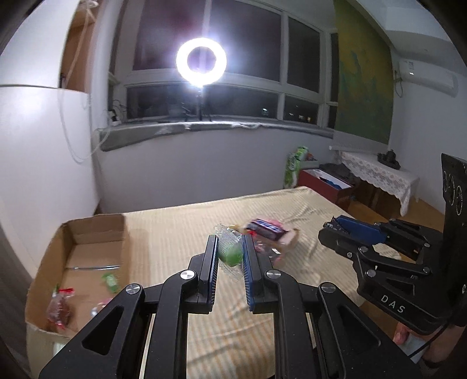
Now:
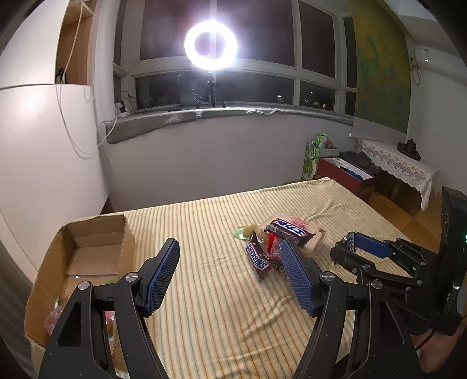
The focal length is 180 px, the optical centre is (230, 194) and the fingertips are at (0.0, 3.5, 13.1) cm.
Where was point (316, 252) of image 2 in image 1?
[290, 247]
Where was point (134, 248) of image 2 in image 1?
[130, 245]
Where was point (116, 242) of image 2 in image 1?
[114, 239]
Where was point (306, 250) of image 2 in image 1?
[280, 245]
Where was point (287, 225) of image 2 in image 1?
[265, 223]
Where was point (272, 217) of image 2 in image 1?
[252, 218]
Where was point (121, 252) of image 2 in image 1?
[122, 248]
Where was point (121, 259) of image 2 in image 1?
[122, 254]
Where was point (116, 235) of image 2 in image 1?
[114, 233]
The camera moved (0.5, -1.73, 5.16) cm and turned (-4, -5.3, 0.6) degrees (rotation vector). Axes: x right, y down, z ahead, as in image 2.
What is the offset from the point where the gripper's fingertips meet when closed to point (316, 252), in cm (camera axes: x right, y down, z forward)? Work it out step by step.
In image 1: (290, 247)
Lens distortion: too large to triangulate
Depth ~ 26.4 cm
Right of the camera ~ 14.3 cm
Down from the camera ~ 9.8 cm
Offset = (right, down, depth) - fingertips = (14.3, 9.8, 26.4) - (0.0, 3.5, 13.1) = (14.3, 6.3, 13.3) cm
Between the fingers? no
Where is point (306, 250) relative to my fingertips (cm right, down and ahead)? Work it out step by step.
In image 1: (280, 245)
Lens distortion: too large to triangulate
Depth ~ 24.7 cm
Right of the camera ~ 11.6 cm
Down from the camera ~ 8.6 cm
Offset = (right, down, depth) - fingertips = (11.6, 8.6, 24.7) - (0.0, 3.5, 13.1) = (11.6, 5.1, 11.6) cm
Between the fingers? no
